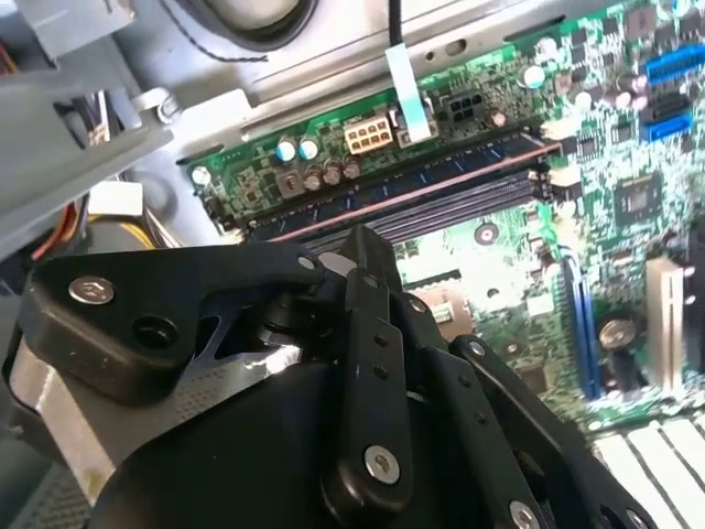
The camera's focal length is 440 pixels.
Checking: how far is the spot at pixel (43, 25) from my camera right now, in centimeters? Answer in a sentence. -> The range from the camera to the spot at pixel (43, 25) is 13.4 centimeters.
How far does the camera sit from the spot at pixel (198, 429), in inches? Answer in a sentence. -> The range from the camera to the spot at pixel (198, 429) is 2.5 inches.
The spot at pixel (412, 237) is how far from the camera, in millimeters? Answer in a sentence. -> From where the picture was taken, the spot at pixel (412, 237) is about 211 millimeters away.
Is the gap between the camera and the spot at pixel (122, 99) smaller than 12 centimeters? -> no
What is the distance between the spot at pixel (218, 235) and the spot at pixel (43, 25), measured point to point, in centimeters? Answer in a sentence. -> Between the spot at pixel (218, 235) and the spot at pixel (43, 25), the distance is 11.1 centimeters.
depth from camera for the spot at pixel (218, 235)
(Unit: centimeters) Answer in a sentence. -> In camera coordinates, the spot at pixel (218, 235) has a depth of 22.4 centimeters.
